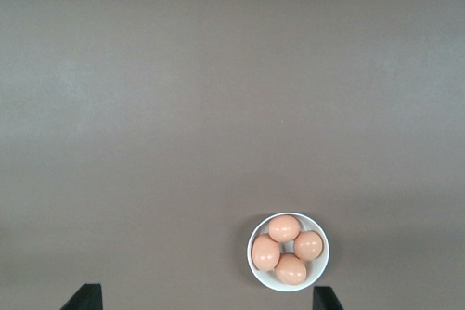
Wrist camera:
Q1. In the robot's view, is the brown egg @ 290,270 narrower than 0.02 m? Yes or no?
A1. No.

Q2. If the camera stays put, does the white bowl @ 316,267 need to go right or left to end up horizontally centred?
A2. left

